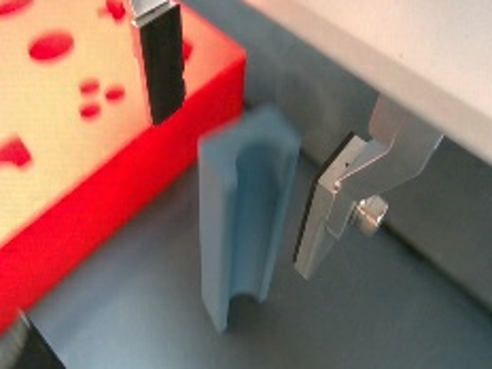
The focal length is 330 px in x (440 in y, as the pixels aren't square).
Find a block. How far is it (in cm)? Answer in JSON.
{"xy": [247, 168], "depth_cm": 14.7}
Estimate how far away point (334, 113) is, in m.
0.26
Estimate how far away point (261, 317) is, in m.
0.21
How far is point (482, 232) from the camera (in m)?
0.21
